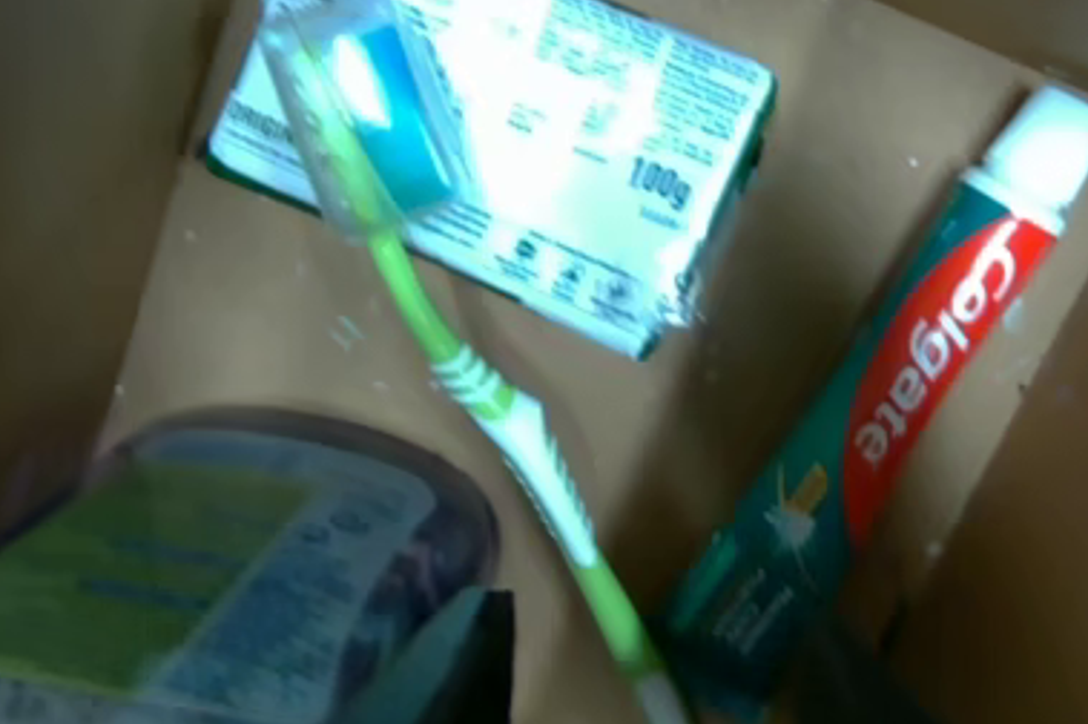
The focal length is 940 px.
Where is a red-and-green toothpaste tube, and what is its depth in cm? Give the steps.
Position in the image: (762, 581)
Endpoints: (695, 689), (1070, 94)
Size in pixels = √((1070 − 695)² + (689 − 94)²) = 703 px
Physical size ≈ 14.1 cm
Distance = focal length × physical size ÷ size in pixels = 940 × 14.1 ÷ 703 = 18.9 cm
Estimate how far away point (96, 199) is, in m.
0.162
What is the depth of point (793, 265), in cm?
19.2
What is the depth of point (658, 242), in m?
0.152
